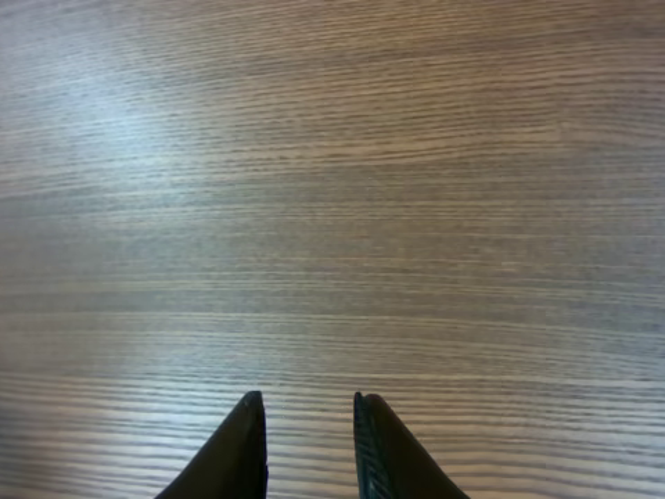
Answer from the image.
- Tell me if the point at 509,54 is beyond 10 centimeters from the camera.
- yes
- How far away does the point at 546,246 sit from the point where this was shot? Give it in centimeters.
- about 23.1 centimeters
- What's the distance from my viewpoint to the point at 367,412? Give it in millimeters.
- about 82 millimeters
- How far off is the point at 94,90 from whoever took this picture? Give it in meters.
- about 0.256 meters
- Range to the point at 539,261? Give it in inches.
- about 9.2 inches
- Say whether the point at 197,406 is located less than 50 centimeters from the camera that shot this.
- yes
